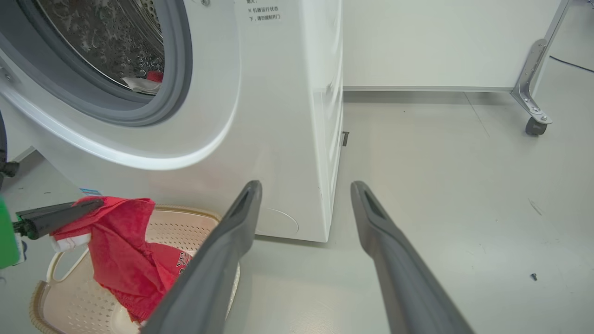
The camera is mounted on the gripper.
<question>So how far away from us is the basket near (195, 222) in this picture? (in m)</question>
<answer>0.419</answer>
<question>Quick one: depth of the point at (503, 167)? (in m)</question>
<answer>0.567</answer>
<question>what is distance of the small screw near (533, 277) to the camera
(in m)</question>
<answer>0.381</answer>
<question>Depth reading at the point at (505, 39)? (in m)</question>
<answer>0.599</answer>
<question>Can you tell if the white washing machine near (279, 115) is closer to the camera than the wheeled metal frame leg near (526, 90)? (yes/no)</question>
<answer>Yes.</answer>
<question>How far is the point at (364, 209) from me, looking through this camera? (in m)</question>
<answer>0.089</answer>
